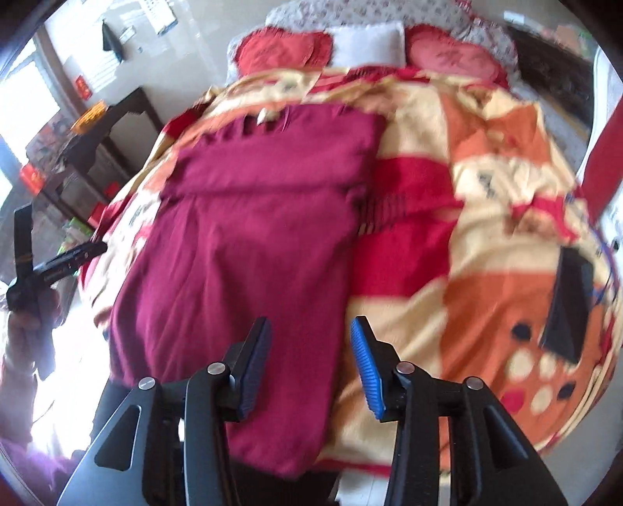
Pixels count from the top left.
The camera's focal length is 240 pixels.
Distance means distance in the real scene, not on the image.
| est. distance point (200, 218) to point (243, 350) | 30.9cm |
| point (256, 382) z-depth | 7.8cm |
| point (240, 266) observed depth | 26.6cm |
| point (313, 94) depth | 41.1cm |
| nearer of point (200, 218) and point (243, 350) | point (243, 350) |
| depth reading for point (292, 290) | 23.6cm |
